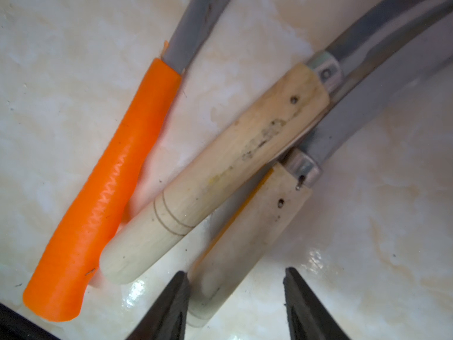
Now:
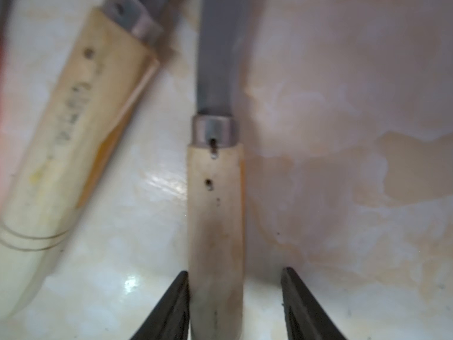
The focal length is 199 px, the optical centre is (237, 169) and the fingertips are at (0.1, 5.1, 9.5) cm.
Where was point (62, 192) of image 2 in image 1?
[222, 196]
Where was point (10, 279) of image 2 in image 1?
[151, 253]
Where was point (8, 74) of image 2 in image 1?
[181, 101]
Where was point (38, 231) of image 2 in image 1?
[191, 221]
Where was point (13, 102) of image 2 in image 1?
[178, 122]
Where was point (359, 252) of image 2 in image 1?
out of view
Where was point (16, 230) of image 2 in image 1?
[177, 216]
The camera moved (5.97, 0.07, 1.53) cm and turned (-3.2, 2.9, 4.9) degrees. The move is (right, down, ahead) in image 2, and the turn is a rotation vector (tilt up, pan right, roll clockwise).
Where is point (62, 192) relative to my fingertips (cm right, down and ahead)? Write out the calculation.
Match in image 1: (222, 196)
Lens distortion: small
With the camera's turn undone = (222, 196) rotated by (3.2, -2.9, -4.9) degrees = (214, 186)
Disparity in x = 214 - 62 = 152 px
Pixels from centre = 214 - 237 = -23 px
Depth = (focal length * move right - pixels from centre * move ahead) / disparity = (199 * 5.97 - (-23) * 1.53) / 152 = (1188.03 - (-35.19)) / 152 = 1223.22 / 152 = 8.0 cm
Right of the camera = (x - centre x) * depth / focal length = (62 - 237) * 8.0 / 199 = -7.0 cm
Down from the camera = (y - centre y) * depth / focal length = (192 - 169) * 8.0 / 199 = 0.9 cm
Offset = (right, down, depth) - fingertips = (-7.0, 0.9, 8.0) - (0.1, 5.1, 9.5) = (-7.1, -4.2, -1.5) cm
Between the fingers? no
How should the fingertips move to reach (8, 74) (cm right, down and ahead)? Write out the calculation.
Match in image 1: (181, 101)
Lens distortion: small
With the camera's turn undone = (181, 101) rotated by (3.2, -2.9, -4.9) degrees = (162, 93)
Disparity in x = 162 - 8 = 154 px
Pixels from centre = 162 - 237 = -75 px
Depth = (focal length * move right - pixels from centre * move ahead) / disparity = (199 * 5.97 - (-75) * 1.53) / 154 = (1188.03 - (-114.75)) / 154 = 1302.78 / 154 = 8.5 cm
Right of the camera: about -9.9 cm
Down from the camera: about -3.8 cm
Offset = (right, down, depth) - fingertips = (-9.9, -3.8, 8.5) - (0.1, 5.1, 9.5) = (-10.0, -8.9, -1.0) cm
Between the fingers? no
